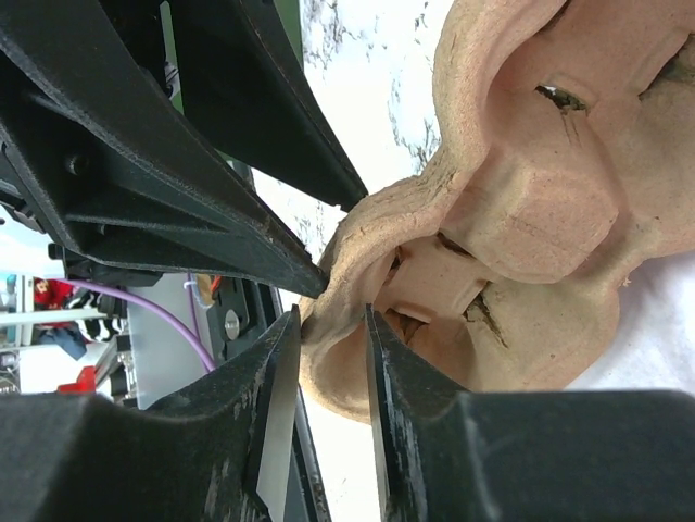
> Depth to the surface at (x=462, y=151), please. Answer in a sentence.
The estimated depth of the surface at (x=462, y=151) from the camera is 11.0 cm.
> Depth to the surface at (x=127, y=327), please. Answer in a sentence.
The estimated depth of the surface at (x=127, y=327) from the camera is 80.7 cm.
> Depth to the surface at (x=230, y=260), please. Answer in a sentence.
The estimated depth of the surface at (x=230, y=260) from the camera is 13.8 cm.
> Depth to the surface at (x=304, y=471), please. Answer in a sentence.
The estimated depth of the surface at (x=304, y=471) from the camera is 34.3 cm.
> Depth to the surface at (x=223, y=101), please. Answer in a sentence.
The estimated depth of the surface at (x=223, y=101) from the camera is 14.5 cm.
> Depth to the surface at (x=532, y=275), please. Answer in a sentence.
The estimated depth of the surface at (x=532, y=275) from the camera is 13.2 cm.
